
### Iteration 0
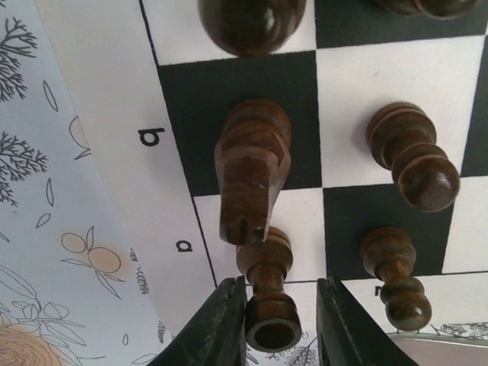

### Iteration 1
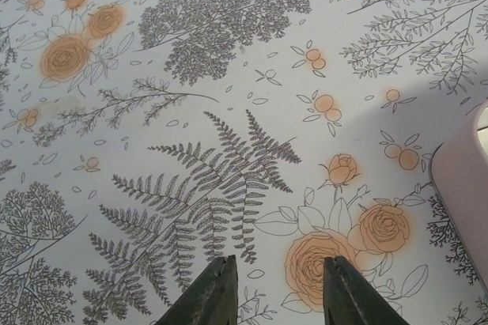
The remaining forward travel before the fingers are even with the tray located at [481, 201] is 6 cm.
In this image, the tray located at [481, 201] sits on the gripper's right.
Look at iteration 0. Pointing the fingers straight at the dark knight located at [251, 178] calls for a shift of 1 cm to the left and 5 cm up.
